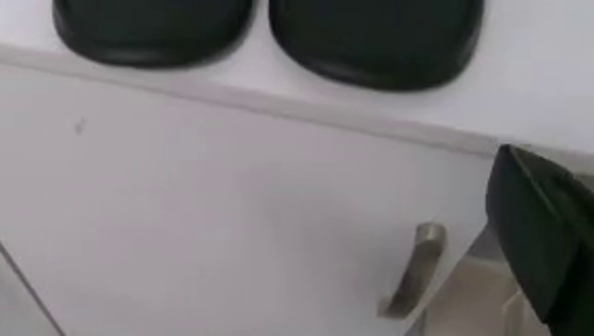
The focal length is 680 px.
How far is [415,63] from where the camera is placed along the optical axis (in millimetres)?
247

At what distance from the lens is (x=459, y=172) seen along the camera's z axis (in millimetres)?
278

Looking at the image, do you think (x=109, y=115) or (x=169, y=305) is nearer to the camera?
(x=109, y=115)

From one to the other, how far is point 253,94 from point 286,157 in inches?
1.66

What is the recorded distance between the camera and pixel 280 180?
30.5cm

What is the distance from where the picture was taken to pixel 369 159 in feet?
0.92

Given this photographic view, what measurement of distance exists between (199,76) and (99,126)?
6.4 centimetres

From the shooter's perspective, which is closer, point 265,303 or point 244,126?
point 244,126

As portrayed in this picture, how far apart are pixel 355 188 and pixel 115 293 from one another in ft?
0.79

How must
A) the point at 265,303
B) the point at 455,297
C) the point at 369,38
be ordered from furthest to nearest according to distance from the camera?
the point at 455,297
the point at 265,303
the point at 369,38

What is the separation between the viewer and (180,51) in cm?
24.5

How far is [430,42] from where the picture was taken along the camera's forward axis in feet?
0.81

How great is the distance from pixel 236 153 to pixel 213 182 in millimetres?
30

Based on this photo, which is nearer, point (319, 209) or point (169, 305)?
point (319, 209)

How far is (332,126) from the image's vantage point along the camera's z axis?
266mm

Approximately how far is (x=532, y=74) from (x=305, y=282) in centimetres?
18.1

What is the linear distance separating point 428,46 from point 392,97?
0.02 metres

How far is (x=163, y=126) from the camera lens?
284mm

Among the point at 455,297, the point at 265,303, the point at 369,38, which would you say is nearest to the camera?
the point at 369,38

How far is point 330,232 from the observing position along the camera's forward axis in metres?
0.34

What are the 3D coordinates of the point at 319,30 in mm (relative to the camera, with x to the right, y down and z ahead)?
(7, -48, 246)

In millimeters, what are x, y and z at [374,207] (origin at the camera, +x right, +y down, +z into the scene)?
(33, 18, 311)

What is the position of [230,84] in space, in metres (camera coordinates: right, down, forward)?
(-0.025, -0.031, 0.254)
